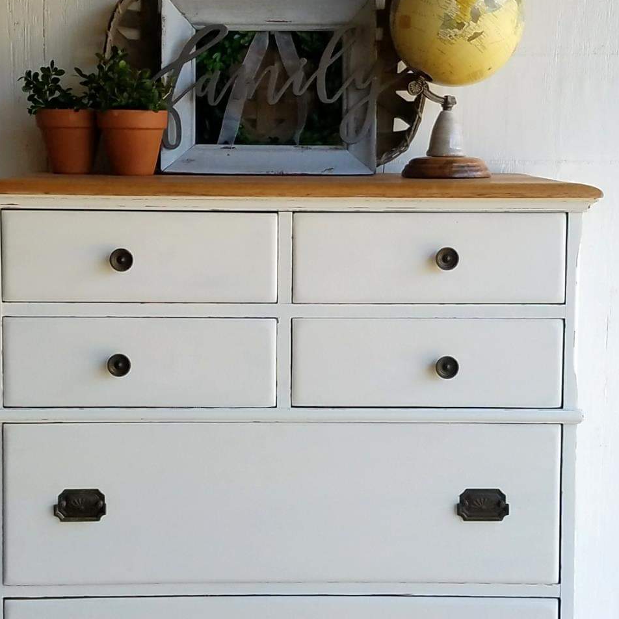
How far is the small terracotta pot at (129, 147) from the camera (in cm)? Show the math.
Edge pixels: (98, 122), (167, 122)
True size: about 11.4 cm
Size in the image = 167 - 98 = 69 px
Focal length: about 1280 px
Depth = focal length * true size / size in the image = 1280 * 11.4 / 69 = 211.5 cm
